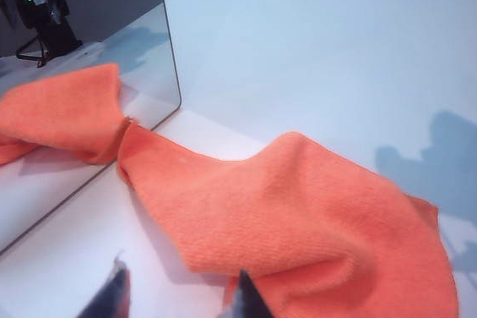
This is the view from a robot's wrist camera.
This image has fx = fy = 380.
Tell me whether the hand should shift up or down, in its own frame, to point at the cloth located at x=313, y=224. You'd move down.
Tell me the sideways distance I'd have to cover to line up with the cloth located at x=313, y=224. Just about 68 millimeters right.
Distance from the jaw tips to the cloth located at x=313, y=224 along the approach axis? Around 119 millimeters to go.
